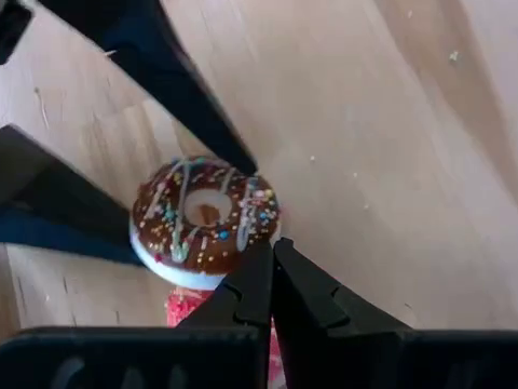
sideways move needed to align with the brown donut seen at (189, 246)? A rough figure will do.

left 3 cm

